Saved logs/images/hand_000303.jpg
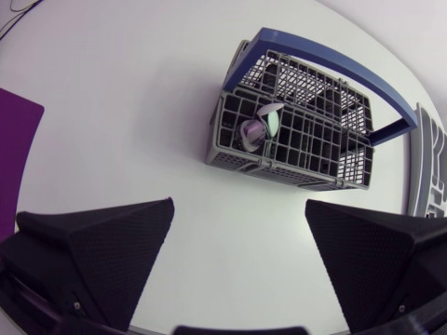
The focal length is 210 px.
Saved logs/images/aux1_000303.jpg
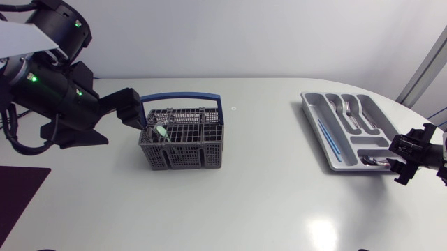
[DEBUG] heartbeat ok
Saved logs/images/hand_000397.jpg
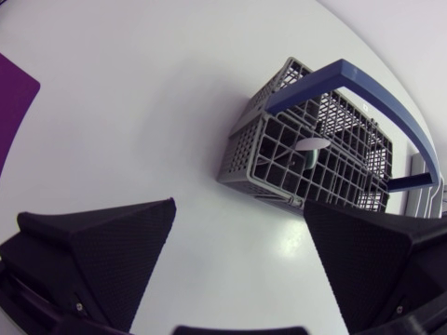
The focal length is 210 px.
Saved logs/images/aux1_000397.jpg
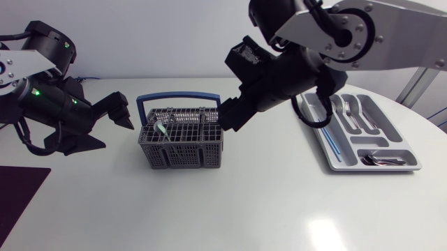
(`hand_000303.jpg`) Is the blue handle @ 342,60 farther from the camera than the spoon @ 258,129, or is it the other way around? Looks like the spoon.
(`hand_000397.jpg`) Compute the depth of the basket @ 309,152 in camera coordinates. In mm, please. It's 189 millimeters away.
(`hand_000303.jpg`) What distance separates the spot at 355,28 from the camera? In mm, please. The spot at 355,28 sits about 467 millimeters away.
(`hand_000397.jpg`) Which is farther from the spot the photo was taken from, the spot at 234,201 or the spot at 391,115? That would be the spot at 234,201.
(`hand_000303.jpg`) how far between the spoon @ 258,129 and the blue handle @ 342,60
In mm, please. Best guess: 98 millimeters.
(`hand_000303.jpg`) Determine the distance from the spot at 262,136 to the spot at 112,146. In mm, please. About 234 millimeters apart.
